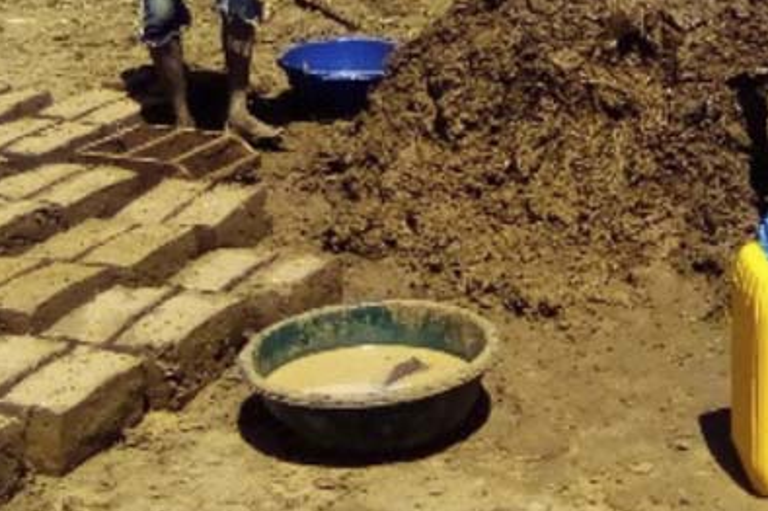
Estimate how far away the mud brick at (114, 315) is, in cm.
391.2
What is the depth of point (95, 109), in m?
5.320
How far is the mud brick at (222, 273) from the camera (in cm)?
426.2
